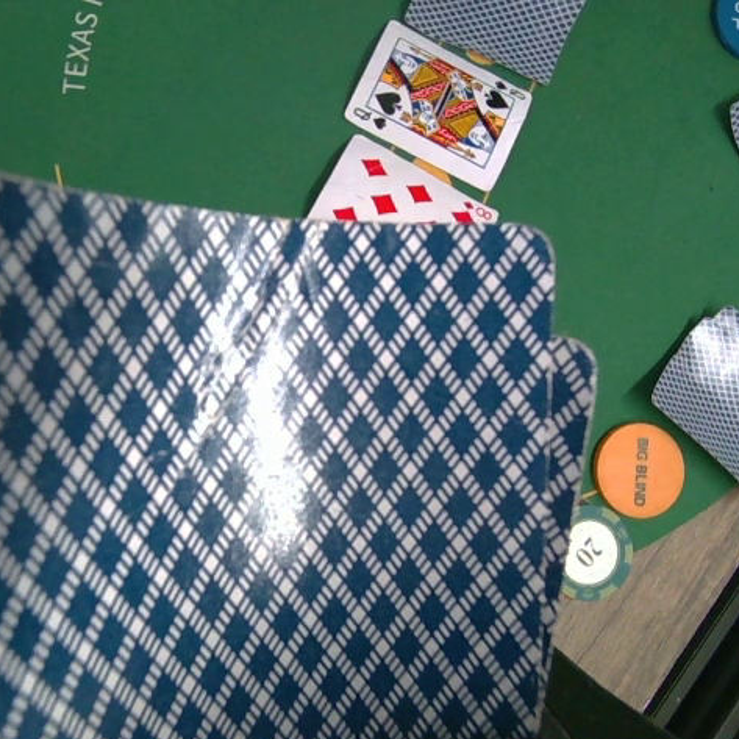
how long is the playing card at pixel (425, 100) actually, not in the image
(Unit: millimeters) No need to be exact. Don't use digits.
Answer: Eighty-five millimetres
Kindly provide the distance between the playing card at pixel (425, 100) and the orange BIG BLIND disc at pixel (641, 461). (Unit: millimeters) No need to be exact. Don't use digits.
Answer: Two hundred fourteen millimetres
